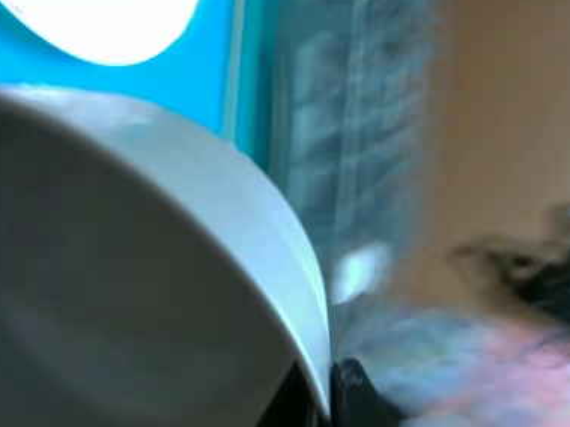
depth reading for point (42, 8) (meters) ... 0.21
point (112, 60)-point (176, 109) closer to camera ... point (112, 60)
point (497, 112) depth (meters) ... 0.99
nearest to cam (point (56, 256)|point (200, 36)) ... point (56, 256)
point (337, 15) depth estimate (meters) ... 0.42
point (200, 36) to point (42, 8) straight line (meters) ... 0.13
